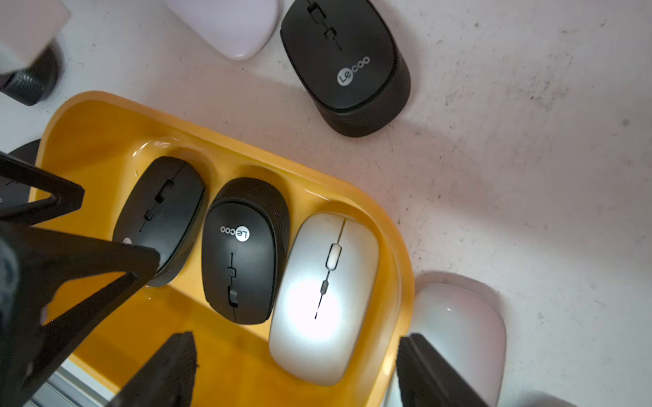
the silver mouse near (322, 308) distance from the spot at pixel (18, 366) ... 13.9cm
the spot at pixel (596, 25) distance from the spot at pixel (116, 158) ... 33.4cm
the spot at pixel (429, 228) distance from the spot at pixel (79, 148) ... 25.1cm
the spot at pixel (616, 338) distance from the spot at pixel (0, 94) ... 52.8cm
farther object (the spot at pixel (429, 228) | the spot at pixel (0, 94)) ... the spot at pixel (0, 94)
